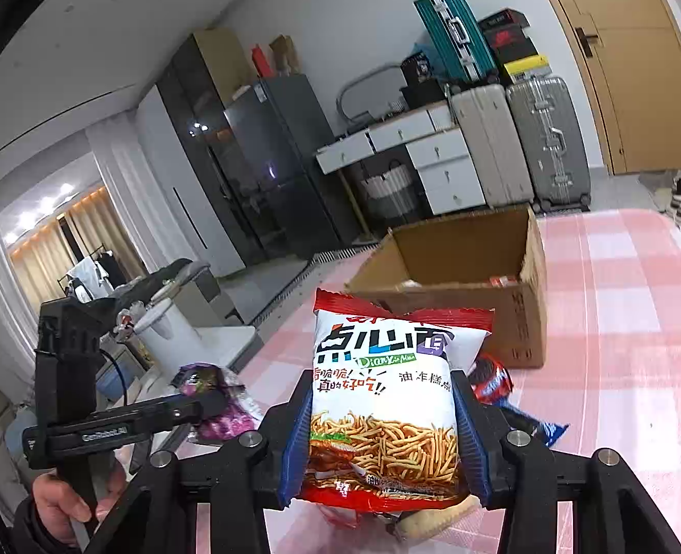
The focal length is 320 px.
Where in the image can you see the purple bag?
[233, 425]

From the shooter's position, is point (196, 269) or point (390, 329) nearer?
point (390, 329)

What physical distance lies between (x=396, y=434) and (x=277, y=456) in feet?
0.12

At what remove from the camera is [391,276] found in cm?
47.5

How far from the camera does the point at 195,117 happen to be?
2.98 metres

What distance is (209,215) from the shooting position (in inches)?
142.78

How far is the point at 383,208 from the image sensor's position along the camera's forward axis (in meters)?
2.44

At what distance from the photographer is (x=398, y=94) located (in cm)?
222.8

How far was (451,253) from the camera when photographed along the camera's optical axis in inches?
18.05

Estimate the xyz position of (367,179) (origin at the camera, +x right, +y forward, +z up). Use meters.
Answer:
(0.196, 2.375, 0.756)

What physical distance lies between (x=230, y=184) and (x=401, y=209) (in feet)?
6.52

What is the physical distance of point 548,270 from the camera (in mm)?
397

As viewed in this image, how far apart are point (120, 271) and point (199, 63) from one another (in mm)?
2595

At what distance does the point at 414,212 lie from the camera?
2397 millimetres

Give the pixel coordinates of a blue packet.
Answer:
(533, 424)

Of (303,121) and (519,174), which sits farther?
(303,121)

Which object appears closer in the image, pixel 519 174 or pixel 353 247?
pixel 519 174

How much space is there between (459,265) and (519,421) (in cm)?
30.3

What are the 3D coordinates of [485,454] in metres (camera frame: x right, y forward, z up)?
(0.035, 0.063, -0.044)
